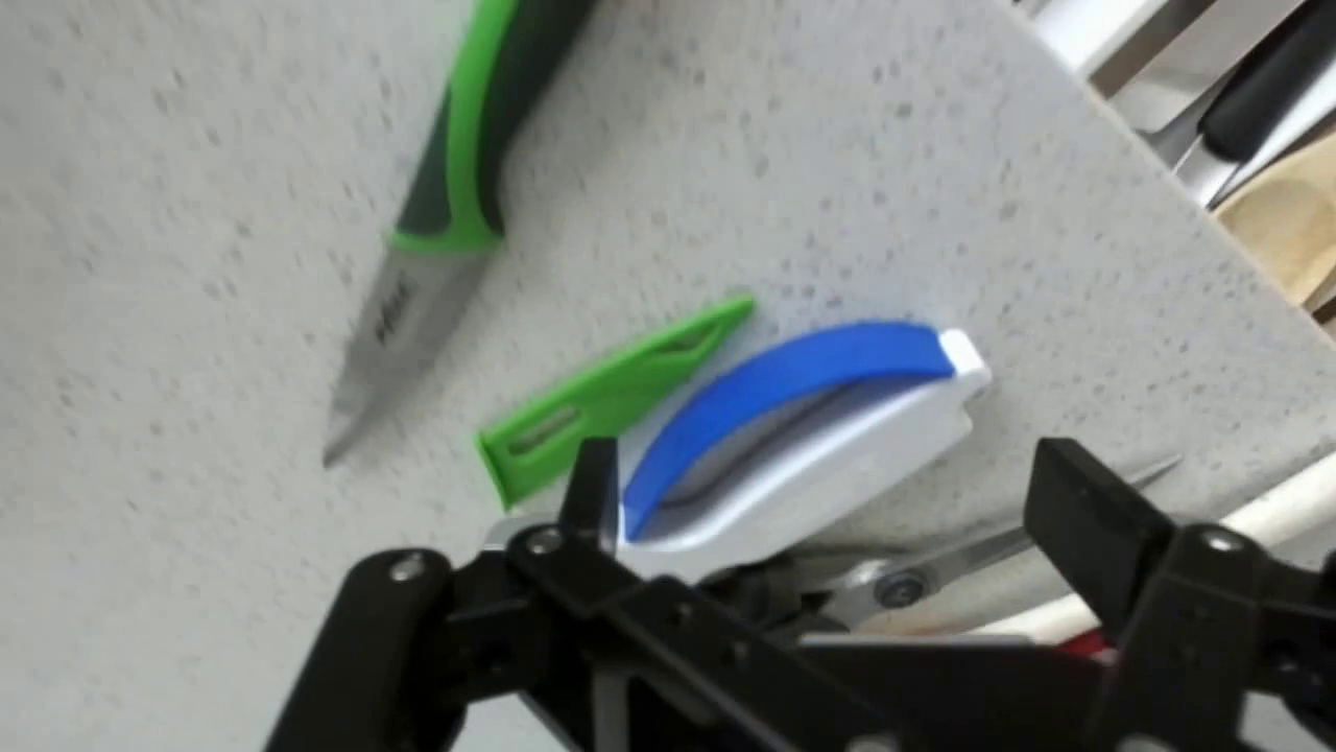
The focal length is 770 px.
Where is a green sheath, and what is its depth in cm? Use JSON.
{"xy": [616, 397], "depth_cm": 22.4}
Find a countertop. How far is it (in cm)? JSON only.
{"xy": [158, 585], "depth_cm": 26.2}
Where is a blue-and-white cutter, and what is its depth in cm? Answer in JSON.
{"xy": [845, 474], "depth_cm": 22.7}
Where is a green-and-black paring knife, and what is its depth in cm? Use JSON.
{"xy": [449, 230], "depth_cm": 18.2}
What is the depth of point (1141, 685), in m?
0.077
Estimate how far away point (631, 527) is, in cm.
23.9
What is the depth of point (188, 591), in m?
0.265
